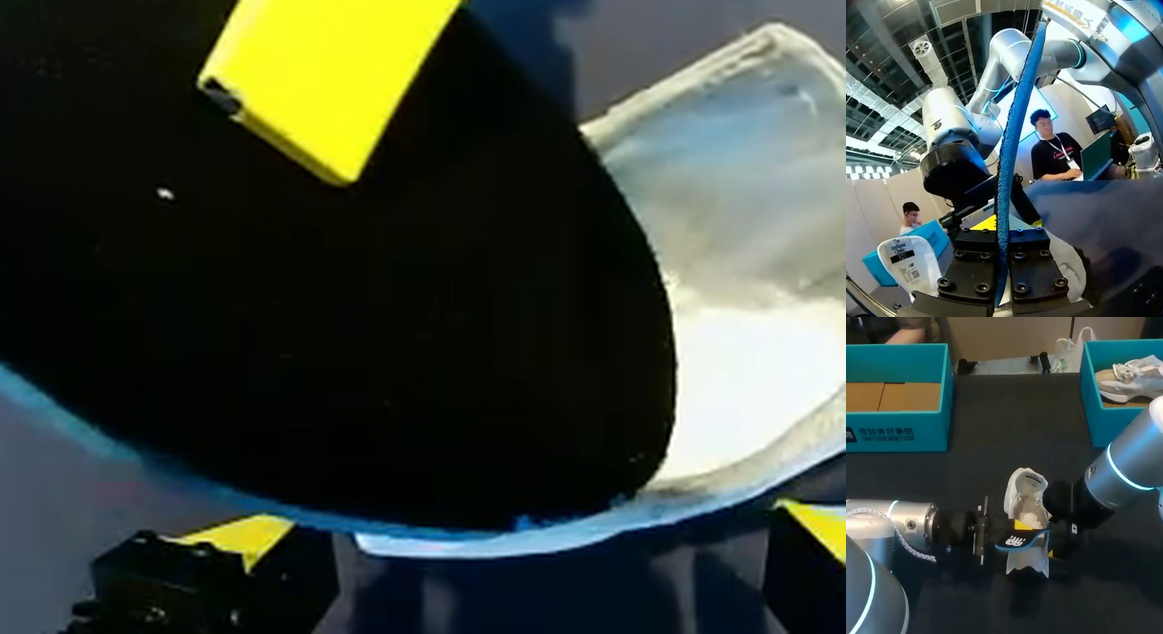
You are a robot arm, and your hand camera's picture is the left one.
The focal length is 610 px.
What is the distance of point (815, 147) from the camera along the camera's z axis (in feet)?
0.325

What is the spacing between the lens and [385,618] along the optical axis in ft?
0.576

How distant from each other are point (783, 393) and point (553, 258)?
0.120 metres

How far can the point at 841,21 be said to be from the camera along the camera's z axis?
0.223m

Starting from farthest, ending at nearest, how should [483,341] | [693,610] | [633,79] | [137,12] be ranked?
[633,79], [693,610], [483,341], [137,12]

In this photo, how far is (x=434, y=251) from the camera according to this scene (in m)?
0.074

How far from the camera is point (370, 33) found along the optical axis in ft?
0.203

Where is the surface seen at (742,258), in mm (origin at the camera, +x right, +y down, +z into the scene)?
(86, -16, 148)

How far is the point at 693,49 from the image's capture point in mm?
232

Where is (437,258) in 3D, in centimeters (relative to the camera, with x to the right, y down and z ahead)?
(0.2, -0.7, 7.4)

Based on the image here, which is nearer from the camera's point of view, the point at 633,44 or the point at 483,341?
the point at 483,341

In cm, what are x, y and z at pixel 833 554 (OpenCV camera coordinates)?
(6.3, 4.0, 7.6)

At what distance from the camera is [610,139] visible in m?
0.112

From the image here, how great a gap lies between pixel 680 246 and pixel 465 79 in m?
0.087

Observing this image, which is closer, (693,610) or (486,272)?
(486,272)

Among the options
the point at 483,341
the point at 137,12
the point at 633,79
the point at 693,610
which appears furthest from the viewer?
the point at 633,79

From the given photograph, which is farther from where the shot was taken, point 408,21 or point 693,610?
point 693,610

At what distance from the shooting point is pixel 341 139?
0.062 metres

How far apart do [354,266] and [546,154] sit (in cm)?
4.8

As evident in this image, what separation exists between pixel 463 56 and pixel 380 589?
157 millimetres

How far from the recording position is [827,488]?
0.120 metres

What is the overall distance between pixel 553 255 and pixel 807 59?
5.6 cm

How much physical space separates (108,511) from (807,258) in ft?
0.853
